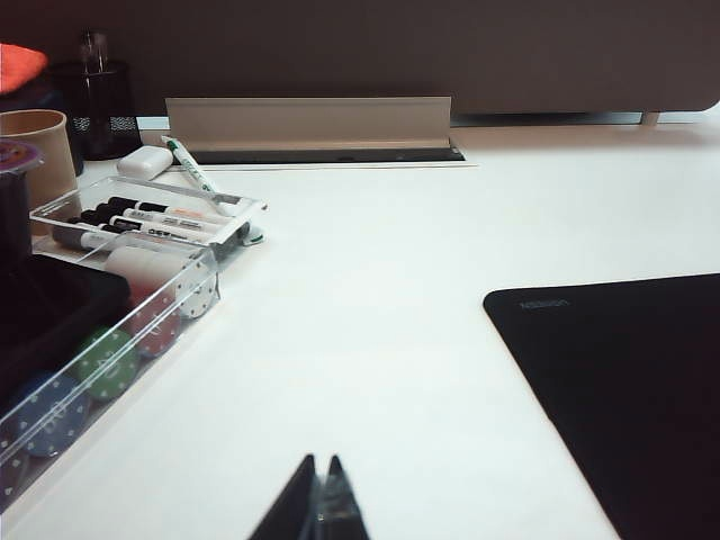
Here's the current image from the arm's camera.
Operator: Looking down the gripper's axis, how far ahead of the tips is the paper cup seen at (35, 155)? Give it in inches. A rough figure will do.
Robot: Approx. 9 inches
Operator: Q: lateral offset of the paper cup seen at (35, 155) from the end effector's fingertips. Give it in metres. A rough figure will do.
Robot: 0.19 metres to the left
